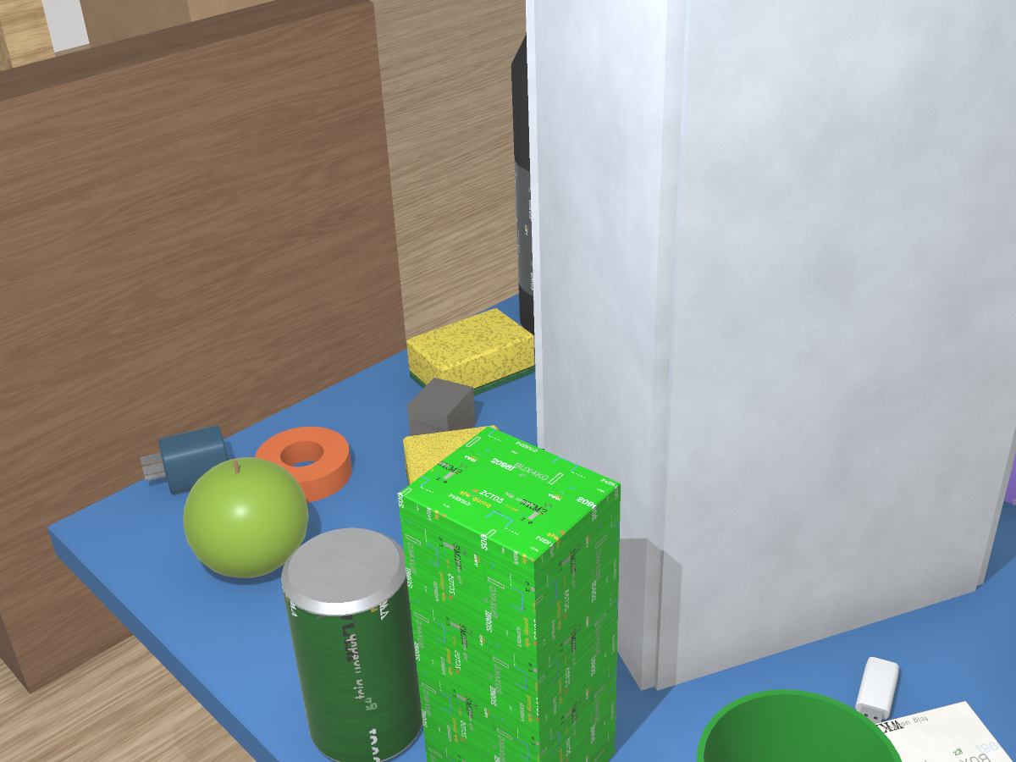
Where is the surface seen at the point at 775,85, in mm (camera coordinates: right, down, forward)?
(116, -128, 510)

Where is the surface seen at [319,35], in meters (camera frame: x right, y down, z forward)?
(-0.291, -0.533, 1.822)

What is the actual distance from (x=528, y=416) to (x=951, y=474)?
0.348 m

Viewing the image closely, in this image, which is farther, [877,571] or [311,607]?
[877,571]

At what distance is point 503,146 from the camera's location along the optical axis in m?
3.821

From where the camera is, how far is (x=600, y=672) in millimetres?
604

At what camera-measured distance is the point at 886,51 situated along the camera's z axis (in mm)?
520

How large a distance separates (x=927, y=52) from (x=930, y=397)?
20.1cm

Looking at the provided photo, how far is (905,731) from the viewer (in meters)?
0.629

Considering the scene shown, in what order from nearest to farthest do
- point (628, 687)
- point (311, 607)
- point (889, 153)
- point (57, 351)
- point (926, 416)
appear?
point (889, 153), point (311, 607), point (926, 416), point (628, 687), point (57, 351)

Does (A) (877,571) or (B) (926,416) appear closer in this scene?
(B) (926,416)

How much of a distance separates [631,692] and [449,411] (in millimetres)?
275

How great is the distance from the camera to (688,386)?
1.905 feet

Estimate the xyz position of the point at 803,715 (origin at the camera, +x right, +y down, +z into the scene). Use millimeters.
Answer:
(136, 154, 544)

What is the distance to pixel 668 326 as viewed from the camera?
0.561 metres

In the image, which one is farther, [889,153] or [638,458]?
[638,458]

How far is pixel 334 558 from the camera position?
0.618m

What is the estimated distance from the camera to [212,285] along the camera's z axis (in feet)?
6.102

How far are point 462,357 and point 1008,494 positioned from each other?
0.415 m

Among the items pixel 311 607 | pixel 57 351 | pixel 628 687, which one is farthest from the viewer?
pixel 57 351

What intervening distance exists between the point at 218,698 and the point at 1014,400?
0.495 m

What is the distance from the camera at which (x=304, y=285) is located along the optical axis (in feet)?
6.526

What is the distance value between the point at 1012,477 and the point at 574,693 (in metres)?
0.398
